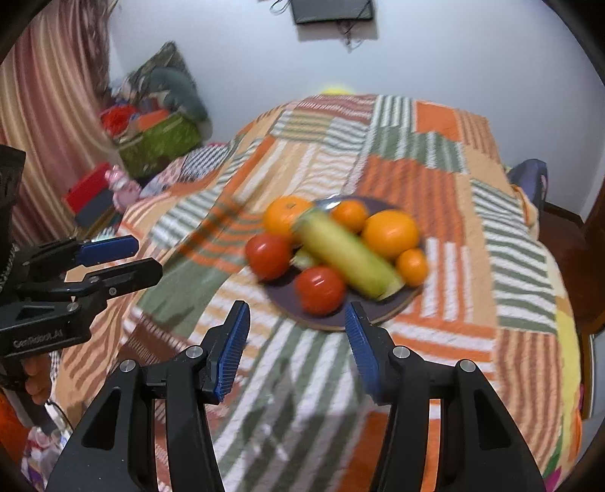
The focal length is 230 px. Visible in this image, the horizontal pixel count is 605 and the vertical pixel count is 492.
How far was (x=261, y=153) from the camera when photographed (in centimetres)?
41.3

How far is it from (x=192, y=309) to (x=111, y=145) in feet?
5.422

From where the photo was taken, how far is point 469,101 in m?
0.782

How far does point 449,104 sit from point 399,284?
49.73 inches

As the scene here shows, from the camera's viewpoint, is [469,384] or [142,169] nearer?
[469,384]

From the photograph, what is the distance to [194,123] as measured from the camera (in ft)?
4.418

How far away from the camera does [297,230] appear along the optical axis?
218mm

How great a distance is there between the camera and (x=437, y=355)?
0.163 m

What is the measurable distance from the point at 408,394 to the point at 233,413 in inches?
6.51

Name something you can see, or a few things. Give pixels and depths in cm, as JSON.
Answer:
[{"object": "plate", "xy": [333, 323], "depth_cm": 20.1}, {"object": "tomatoes", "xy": [320, 289], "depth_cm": 19.7}]

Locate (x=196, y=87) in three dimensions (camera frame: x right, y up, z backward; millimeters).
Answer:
(-673, 1104, -1183)

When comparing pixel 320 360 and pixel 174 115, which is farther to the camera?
pixel 174 115

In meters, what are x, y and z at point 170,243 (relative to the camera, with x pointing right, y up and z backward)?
(-0.203, 0.012, -0.338)

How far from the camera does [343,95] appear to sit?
1.674 ft

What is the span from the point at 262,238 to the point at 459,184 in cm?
33.3

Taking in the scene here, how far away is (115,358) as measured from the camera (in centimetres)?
20.4

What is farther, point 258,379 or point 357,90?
point 357,90

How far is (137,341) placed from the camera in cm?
21.2
